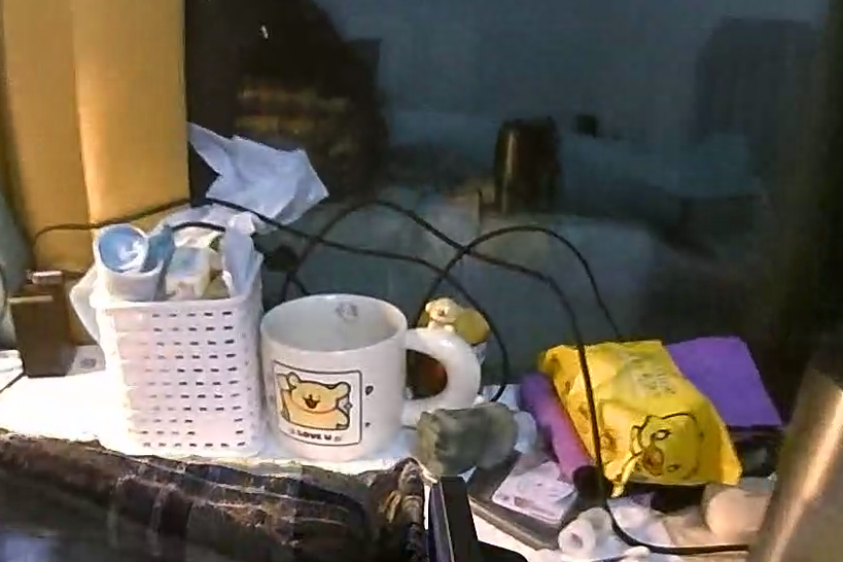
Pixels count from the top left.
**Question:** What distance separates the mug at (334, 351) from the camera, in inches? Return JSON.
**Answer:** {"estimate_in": 15.7}

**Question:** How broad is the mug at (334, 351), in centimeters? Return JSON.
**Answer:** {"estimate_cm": 13.8}

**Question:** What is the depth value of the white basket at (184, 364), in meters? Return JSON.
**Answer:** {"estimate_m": 0.373}

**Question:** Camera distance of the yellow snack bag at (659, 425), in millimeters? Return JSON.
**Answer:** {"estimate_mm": 339}

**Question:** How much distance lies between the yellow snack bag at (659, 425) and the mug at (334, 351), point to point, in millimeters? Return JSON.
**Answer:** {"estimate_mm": 203}

